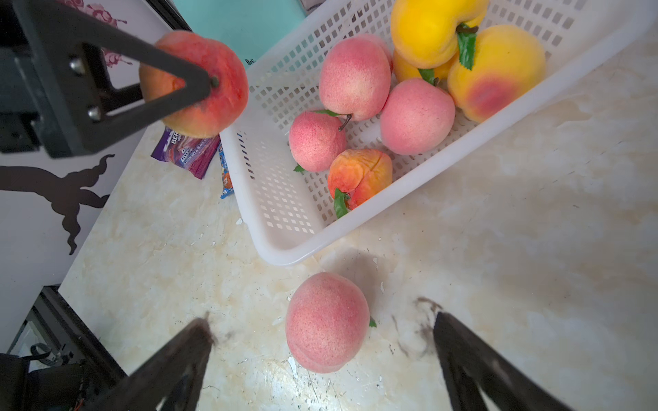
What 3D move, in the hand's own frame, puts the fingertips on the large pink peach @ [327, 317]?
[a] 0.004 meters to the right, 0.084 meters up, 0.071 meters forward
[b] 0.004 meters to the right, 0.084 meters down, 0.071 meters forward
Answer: [b]
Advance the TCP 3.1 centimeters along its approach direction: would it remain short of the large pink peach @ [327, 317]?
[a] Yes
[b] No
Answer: [a]
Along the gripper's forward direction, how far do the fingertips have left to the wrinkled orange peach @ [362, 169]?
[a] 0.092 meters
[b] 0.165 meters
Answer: [b]
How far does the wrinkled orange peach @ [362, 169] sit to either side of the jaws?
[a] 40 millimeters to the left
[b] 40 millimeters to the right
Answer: [b]
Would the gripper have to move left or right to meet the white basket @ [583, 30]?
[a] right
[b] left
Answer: [a]
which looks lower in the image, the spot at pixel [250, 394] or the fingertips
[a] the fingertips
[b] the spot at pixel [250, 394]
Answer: [b]
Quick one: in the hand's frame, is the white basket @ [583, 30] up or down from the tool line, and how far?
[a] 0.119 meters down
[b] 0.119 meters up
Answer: [b]
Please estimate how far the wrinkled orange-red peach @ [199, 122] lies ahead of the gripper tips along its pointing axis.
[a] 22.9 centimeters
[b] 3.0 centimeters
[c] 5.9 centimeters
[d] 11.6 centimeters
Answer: [d]
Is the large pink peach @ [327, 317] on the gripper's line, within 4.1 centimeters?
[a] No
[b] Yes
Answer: [a]
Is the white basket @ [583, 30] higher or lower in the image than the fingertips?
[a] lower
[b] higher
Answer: [b]
